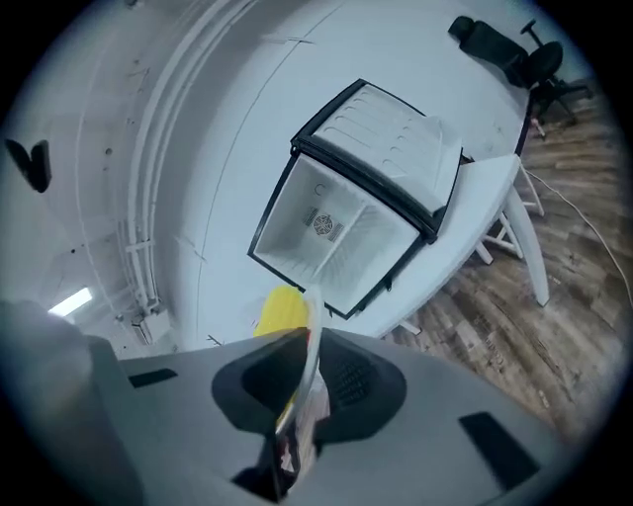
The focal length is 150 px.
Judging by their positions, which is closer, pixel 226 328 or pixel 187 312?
pixel 226 328

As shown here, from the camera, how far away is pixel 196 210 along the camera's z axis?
135.1cm

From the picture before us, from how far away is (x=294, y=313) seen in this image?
0.138 m

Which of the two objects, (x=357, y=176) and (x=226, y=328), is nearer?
(x=357, y=176)

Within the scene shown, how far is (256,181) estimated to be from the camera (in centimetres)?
108.3

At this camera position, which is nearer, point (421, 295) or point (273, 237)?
point (421, 295)

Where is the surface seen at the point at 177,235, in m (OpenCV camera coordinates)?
(-1.764, -0.237, 1.567)

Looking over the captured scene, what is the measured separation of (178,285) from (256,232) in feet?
8.260

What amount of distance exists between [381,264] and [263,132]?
48.76 inches

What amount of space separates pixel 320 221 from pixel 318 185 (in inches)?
6.02

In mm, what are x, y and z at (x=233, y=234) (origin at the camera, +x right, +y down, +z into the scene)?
(-728, -177, 1299)

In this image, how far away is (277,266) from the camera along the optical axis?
20.91 inches

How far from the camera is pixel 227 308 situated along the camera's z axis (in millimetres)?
1694

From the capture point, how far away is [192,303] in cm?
196.8

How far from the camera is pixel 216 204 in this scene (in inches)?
49.46

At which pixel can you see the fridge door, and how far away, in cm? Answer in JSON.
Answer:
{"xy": [396, 138], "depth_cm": 33.3}

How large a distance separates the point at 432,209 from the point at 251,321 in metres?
1.618

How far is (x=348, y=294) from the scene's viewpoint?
1.932ft
